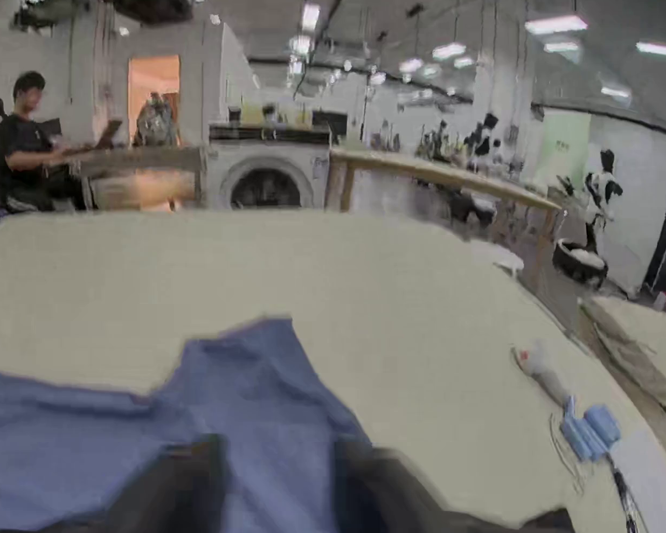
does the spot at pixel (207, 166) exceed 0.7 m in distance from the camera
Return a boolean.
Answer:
true
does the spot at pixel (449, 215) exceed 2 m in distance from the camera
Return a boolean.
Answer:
true
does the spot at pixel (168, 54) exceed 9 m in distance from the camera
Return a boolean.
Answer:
false
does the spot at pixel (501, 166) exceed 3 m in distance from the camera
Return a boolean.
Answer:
true
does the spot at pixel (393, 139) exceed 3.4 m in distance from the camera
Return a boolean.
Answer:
true
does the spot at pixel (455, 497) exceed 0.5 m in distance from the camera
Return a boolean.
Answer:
false
